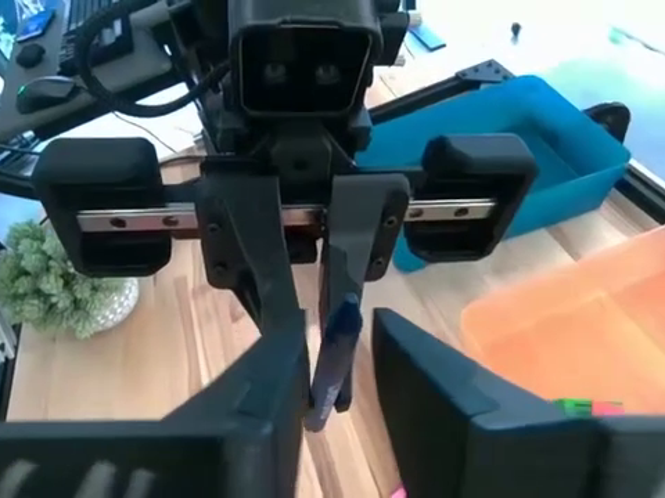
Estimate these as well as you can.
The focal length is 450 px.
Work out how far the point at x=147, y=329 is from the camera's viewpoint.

51.0 centimetres

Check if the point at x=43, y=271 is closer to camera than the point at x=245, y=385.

nope

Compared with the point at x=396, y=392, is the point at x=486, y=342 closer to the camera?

nope

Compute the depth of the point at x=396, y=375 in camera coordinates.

8.8 centimetres

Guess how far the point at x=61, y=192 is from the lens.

15.2 centimetres

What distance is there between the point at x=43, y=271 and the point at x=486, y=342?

43.8 centimetres

